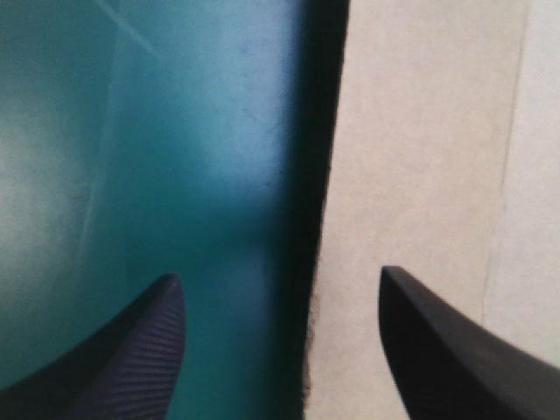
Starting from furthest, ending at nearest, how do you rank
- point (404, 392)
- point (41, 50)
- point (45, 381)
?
point (41, 50) → point (404, 392) → point (45, 381)

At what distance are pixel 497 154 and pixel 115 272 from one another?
171mm

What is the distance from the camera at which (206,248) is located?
0.581 feet

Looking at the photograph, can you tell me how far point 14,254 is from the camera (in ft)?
0.537

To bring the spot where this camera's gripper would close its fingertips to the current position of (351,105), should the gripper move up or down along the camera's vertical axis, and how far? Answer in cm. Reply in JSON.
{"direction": "up", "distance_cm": 6.3}

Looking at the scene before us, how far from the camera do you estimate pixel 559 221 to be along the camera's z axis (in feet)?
0.690

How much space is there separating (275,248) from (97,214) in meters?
0.072

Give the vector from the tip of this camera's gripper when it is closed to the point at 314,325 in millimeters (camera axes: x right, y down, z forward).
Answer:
(13, 21, 46)

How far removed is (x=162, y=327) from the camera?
99 millimetres

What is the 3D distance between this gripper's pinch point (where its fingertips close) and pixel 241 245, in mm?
63

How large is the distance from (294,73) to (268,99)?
0.050ft

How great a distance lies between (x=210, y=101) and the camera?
17.1 cm

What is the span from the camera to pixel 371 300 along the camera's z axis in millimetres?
174

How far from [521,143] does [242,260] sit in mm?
138

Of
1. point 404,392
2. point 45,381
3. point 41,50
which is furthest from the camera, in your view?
point 41,50

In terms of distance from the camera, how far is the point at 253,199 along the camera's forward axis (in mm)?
179

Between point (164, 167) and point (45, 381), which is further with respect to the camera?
point (164, 167)

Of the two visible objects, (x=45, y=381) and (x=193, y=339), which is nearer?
(x=45, y=381)

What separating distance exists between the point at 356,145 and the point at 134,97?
87mm

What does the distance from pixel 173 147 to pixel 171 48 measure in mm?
38

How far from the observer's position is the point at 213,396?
18.5 cm

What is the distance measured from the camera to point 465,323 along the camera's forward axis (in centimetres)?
8.6

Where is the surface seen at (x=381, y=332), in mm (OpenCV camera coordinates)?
(29, 39, 118)

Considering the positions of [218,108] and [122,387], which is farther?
[218,108]

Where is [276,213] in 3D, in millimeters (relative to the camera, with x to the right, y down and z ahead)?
(0, 11, 181)

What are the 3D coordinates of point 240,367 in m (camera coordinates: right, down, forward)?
(-0.016, 0.077, 0.186)

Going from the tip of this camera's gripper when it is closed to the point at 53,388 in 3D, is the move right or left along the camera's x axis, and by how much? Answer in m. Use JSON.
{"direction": "left", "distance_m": 0.036}
